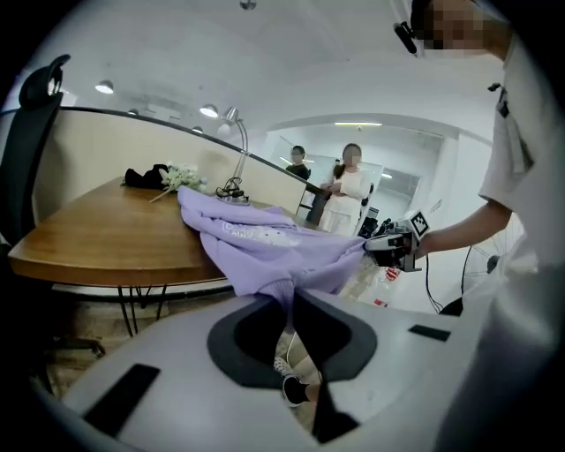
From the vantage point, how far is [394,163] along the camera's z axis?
2433 millimetres

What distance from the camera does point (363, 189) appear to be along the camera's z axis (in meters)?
1.158

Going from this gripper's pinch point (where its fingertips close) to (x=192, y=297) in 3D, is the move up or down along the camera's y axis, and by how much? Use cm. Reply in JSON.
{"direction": "down", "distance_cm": 47.2}

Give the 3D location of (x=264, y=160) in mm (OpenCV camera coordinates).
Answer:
(-133, -406, 795)

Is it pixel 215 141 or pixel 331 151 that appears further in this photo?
pixel 331 151

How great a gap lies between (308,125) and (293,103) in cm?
55.5

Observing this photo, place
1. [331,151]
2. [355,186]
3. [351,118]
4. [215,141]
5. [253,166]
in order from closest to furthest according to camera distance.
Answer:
[215,141]
[253,166]
[355,186]
[351,118]
[331,151]

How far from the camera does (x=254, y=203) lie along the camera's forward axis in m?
0.773

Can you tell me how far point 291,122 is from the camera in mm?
2173

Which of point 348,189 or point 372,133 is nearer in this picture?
point 348,189

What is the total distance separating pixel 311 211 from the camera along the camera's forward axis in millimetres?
1488

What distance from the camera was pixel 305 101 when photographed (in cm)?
182.9

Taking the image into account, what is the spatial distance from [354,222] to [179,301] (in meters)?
1.552

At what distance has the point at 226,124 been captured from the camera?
16.27 inches

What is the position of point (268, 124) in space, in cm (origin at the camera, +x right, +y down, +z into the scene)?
(-36.8, -222.1, 257.5)

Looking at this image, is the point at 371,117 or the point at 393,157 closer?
the point at 371,117

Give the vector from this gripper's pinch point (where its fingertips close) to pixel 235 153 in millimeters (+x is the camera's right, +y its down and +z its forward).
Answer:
(-282, -442, 547)

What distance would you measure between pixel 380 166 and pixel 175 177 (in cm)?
372.8

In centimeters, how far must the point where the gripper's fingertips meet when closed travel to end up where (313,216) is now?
149.5

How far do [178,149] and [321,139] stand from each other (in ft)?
14.085

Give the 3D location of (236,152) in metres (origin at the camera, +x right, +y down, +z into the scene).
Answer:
(-0.270, -0.395, 0.659)

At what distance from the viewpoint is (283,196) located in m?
1.014

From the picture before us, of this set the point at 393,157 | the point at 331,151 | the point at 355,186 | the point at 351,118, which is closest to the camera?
the point at 355,186

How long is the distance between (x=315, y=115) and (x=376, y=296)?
2.577 metres

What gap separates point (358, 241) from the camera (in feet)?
0.984

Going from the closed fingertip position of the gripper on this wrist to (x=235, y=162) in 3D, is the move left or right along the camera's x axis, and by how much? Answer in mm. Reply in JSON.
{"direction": "left", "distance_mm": 286}

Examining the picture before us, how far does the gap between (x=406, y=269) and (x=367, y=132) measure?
12.771 ft
